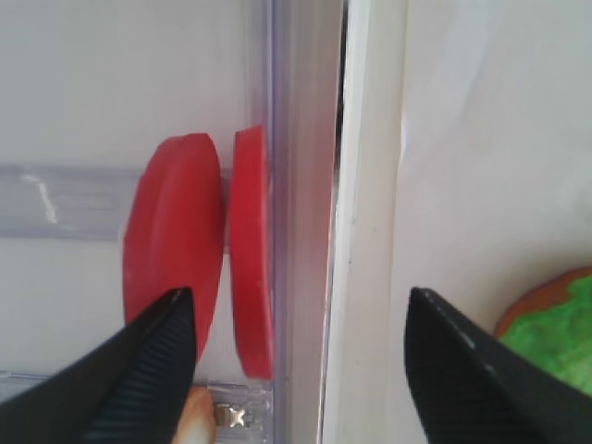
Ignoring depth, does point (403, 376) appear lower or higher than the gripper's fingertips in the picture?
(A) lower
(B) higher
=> (A) lower
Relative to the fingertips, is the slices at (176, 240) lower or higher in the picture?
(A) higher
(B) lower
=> (A) higher
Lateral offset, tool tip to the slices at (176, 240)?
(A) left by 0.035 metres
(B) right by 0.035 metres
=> (A) left by 0.035 metres
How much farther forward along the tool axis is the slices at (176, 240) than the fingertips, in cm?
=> 1.2 centimetres
